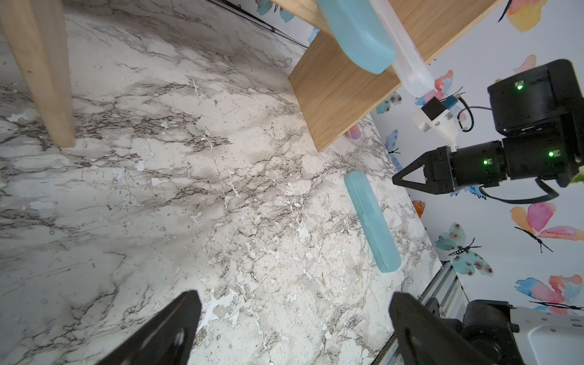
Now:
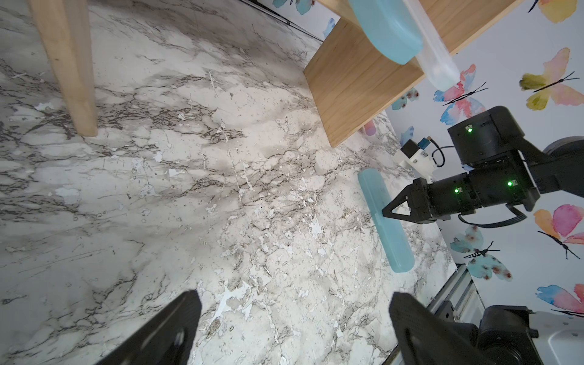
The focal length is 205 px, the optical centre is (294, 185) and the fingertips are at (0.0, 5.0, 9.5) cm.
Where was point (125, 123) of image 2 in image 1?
[104, 133]
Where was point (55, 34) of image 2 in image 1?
[27, 47]
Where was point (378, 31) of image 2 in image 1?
[352, 44]
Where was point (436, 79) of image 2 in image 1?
[411, 86]
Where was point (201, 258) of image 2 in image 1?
[186, 267]
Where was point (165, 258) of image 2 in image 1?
[148, 269]
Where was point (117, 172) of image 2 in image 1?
[97, 183]
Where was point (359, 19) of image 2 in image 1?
[334, 32]
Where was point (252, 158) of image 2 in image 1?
[237, 165]
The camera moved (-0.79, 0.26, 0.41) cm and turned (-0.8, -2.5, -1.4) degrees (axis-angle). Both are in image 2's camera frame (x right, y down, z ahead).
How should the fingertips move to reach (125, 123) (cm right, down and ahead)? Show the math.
Same point in image 1: (104, 133)
Lens distortion: small
Without the rotation = (104, 133) rotated by (0.8, 2.5, 1.4) degrees = (121, 128)
Parallax in y = 128 - 123 = 5 px, too small to triangulate
Estimated depth ≈ 23.6 cm
Right of the camera ≈ -19.6 cm
Down from the camera ≈ -6.8 cm
Offset = (right, down, depth) - fingertips = (-19.6, -6.8, 23.6) - (0.0, 5.0, 9.5) = (-19.6, -11.8, 14.1) cm
Between the fingers? no
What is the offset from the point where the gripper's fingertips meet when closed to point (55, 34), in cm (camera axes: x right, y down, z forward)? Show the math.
Same point in image 1: (27, 47)
Lens distortion: small, but non-square pixels can throw off triangulation
Estimated depth ≈ 12.7 cm
Right of the camera ≈ -14.8 cm
Down from the camera ≈ -8.8 cm
Offset = (right, down, depth) - fingertips = (-14.8, -8.8, 12.7) - (0.0, 5.0, 9.5) = (-14.8, -13.8, 3.2) cm
Between the fingers? no
